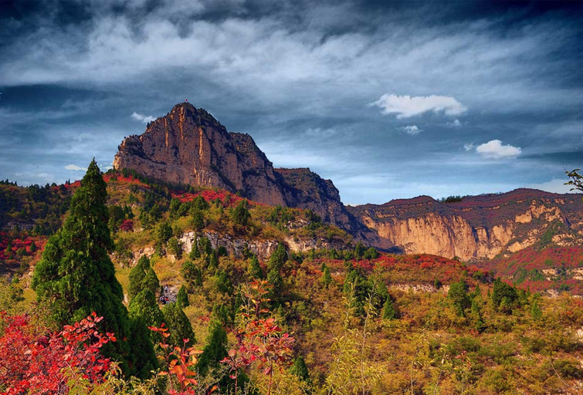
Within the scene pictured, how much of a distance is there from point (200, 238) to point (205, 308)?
11.6 metres

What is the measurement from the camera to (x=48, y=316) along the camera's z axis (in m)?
11.9

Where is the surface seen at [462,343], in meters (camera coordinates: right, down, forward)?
(13.80, 11.78, 27.72)

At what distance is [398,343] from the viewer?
29.4m

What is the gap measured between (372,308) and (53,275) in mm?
12008

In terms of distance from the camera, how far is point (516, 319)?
102ft

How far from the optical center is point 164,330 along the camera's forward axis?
404 centimetres

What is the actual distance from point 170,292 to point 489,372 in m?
27.7

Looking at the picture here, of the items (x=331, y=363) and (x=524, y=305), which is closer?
(x=331, y=363)

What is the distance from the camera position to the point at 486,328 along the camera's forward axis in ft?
106

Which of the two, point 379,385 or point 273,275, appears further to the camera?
point 273,275

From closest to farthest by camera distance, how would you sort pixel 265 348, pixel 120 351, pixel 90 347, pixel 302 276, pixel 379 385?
pixel 265 348 → pixel 90 347 → pixel 120 351 → pixel 379 385 → pixel 302 276

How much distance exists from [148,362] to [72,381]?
9.96m

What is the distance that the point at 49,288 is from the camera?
41.1 ft

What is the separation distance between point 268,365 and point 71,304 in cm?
1189

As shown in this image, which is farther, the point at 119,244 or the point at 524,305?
the point at 119,244

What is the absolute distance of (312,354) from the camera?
27703 mm

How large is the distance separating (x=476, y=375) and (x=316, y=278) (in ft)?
63.1

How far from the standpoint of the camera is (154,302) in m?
18.2

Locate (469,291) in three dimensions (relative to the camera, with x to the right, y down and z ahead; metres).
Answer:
(26.96, 14.18, 52.03)

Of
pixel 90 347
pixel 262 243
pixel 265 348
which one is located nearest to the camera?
pixel 265 348

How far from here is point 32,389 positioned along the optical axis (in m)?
5.61

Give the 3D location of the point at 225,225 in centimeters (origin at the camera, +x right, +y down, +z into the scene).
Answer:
(-892, 379, 4625)
